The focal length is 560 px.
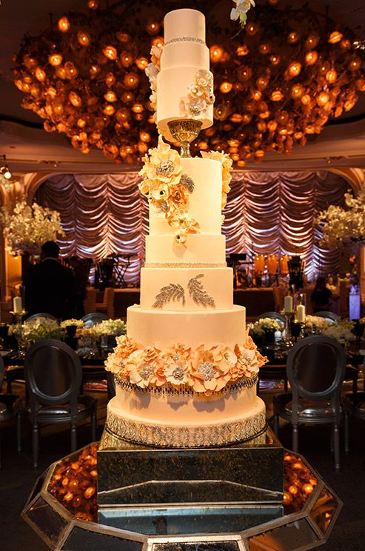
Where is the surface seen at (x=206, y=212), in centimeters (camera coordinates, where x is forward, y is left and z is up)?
(245, -11, 28)

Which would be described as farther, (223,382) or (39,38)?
(39,38)

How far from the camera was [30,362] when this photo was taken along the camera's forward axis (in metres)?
4.57

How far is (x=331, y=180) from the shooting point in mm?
14945

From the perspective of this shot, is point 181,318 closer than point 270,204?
Yes

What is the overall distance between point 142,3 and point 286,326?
339 cm

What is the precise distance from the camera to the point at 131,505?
1979 mm

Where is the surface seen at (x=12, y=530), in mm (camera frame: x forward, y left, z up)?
(3586, 1081, -1627)

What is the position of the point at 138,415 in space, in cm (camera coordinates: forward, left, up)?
(232, 18, -58)

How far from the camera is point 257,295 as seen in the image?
13320 mm

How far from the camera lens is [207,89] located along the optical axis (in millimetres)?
2324

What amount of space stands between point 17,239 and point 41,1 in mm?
5256

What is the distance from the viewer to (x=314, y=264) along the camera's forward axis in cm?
1530

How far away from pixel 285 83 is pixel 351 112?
3.67m

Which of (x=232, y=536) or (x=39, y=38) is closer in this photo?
(x=232, y=536)

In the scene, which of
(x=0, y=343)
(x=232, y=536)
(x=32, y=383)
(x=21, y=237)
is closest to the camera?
(x=232, y=536)

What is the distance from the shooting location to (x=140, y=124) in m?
7.05

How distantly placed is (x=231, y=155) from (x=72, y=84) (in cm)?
244

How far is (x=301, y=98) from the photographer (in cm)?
608

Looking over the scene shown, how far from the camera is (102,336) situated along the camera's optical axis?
537 centimetres

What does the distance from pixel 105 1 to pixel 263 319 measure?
3.53 metres

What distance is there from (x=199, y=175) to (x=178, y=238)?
0.96 feet

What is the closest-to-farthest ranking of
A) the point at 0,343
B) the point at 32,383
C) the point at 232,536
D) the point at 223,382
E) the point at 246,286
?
the point at 232,536 → the point at 223,382 → the point at 32,383 → the point at 0,343 → the point at 246,286
